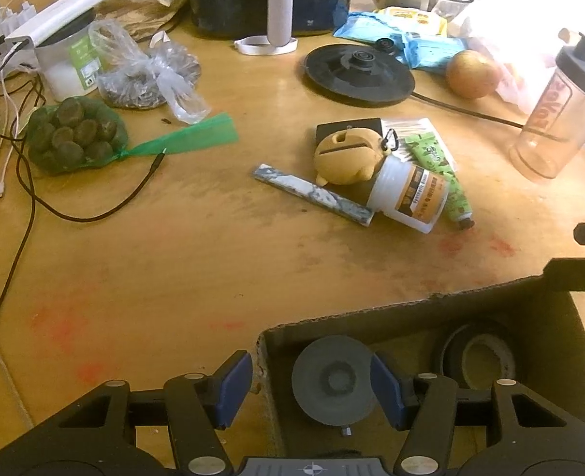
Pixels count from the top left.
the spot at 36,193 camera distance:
271 mm
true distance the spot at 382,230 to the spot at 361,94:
142 mm
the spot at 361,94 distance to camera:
315 mm
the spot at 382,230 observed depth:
261 mm
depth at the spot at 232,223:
261 mm
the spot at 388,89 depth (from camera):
320 mm
